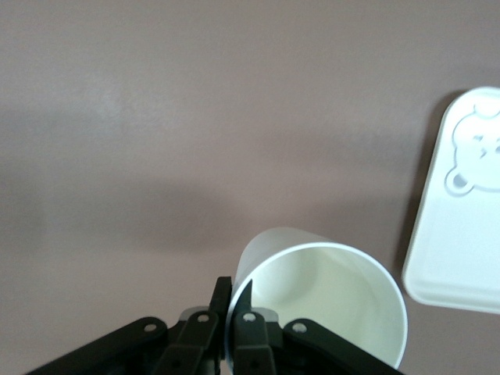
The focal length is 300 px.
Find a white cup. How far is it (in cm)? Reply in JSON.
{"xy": [309, 276], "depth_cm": 20.0}
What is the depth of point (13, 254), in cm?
32.2
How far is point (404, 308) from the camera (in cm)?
13.2
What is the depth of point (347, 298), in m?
0.175
